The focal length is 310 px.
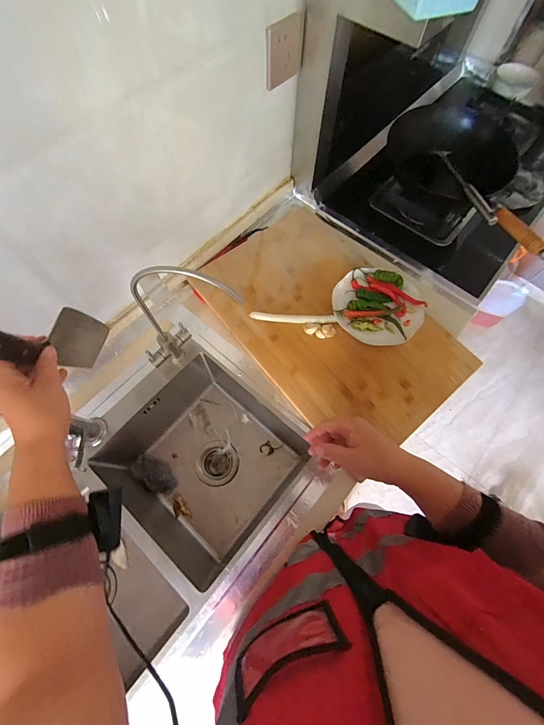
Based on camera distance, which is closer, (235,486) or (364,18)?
(364,18)

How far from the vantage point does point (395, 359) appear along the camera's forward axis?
2.225ft

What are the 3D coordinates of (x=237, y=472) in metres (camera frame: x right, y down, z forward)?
(-0.087, 0.278, 0.790)

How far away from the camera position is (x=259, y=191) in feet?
2.506

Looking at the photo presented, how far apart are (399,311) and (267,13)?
585mm

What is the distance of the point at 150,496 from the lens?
0.748 m

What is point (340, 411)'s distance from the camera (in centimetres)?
63.3

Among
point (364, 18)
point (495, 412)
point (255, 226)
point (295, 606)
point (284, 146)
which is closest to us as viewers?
point (295, 606)

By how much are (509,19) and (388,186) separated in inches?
28.40

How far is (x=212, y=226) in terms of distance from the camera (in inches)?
28.47

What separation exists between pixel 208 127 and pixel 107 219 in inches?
9.95

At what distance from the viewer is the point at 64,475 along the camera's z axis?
0.352 meters

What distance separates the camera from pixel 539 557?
0.318 m

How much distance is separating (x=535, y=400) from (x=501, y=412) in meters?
0.164

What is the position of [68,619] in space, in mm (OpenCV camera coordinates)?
(-185, 233, 287)

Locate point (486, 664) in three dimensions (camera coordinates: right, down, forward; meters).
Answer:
(0.142, 0.200, 0.209)

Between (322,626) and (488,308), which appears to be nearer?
(322,626)

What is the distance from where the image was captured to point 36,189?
1.365 feet

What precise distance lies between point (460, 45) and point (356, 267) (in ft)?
3.140

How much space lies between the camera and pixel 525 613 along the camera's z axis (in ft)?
0.723

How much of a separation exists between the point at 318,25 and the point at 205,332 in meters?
0.610

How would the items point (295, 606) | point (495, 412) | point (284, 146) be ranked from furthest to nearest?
1. point (495, 412)
2. point (284, 146)
3. point (295, 606)
